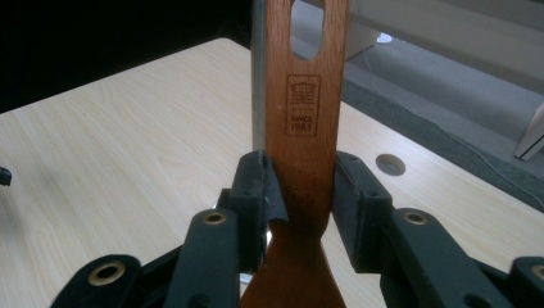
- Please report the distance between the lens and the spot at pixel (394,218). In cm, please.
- It's roughly 7.1 cm from the lens.
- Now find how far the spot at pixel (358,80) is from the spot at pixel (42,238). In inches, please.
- ~70.6 in
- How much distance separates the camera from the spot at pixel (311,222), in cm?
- It's 10.6 cm away.
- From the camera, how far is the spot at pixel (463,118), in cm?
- 161.1 cm from the camera.
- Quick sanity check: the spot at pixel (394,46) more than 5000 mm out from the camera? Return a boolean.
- false
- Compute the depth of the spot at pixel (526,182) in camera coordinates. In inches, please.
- It's roughly 51.5 in from the lens.
